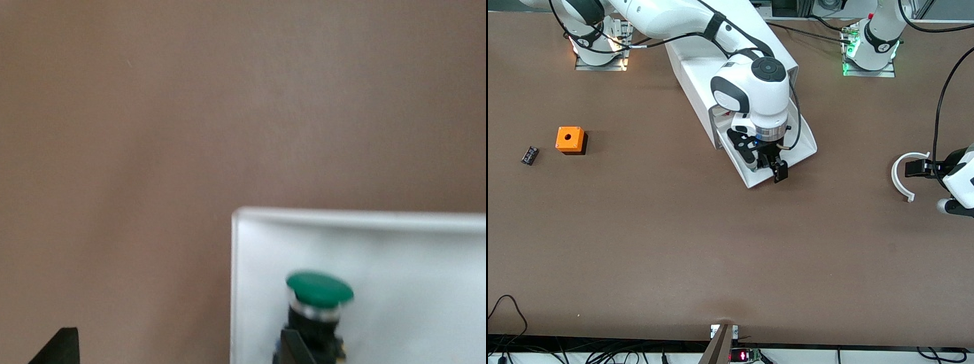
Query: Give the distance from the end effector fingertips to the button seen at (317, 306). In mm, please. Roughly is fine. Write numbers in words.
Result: Eighty-nine millimetres
